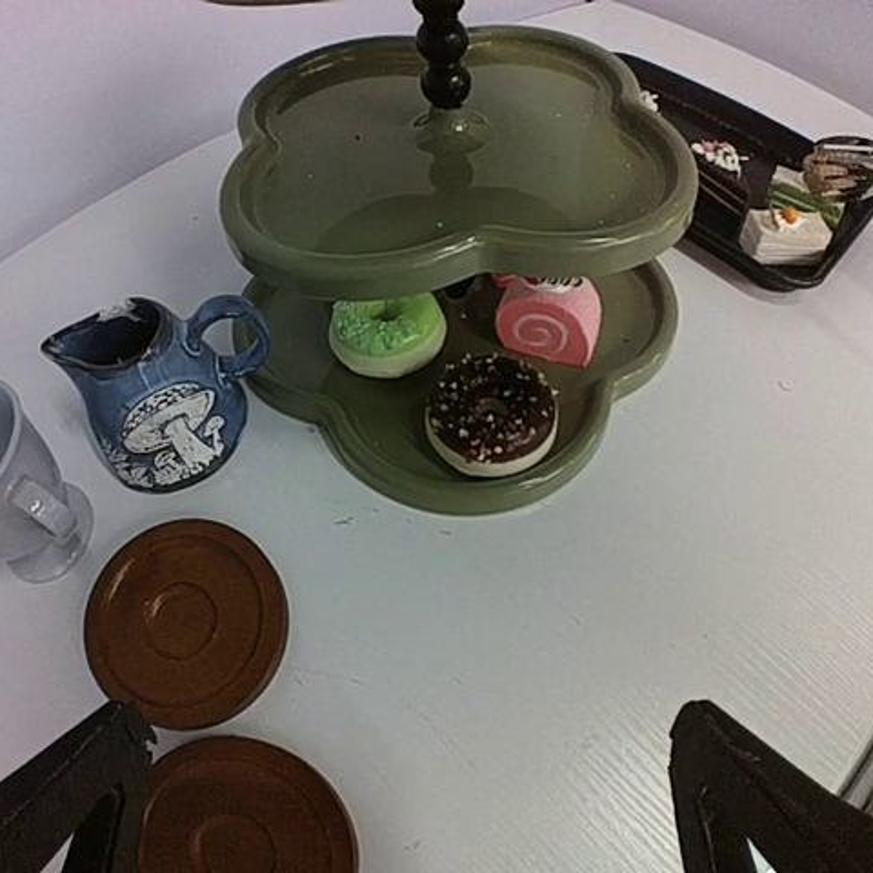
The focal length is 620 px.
1. To get the dark blue jug out of the picture by the shortest sideways route, do I slide it left or right?
A: left B: right
A
2. Suppose a camera move to centre the dark blue jug is too large. Which side of centre will the dark blue jug end up on, right or left?
A: right B: left
A
3. If you're looking at the pink roll in the image and want to look at the green donut at (x=386, y=331) next, which way do you shift your gaze, right or left?
A: right B: left
B
4. If the right side of the image is trimmed away right up to the gripper, is the pink roll removed?
A: yes B: no
A
